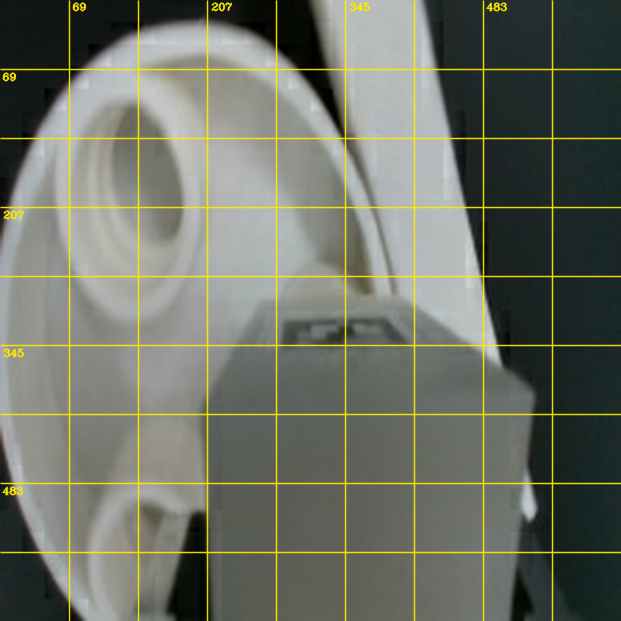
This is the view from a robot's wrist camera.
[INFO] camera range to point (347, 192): 11.2 cm
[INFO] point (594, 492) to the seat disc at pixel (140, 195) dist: 17.5 cm
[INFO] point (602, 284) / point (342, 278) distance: 9.7 cm
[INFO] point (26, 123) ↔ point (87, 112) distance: 3.8 cm
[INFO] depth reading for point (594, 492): 17.0 cm
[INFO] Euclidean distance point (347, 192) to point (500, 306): 7.1 cm
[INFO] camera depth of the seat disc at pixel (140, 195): 12.8 cm
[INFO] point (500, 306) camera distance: 15.2 cm
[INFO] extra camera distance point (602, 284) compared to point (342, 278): 2.6 cm
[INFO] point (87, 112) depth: 10.4 cm
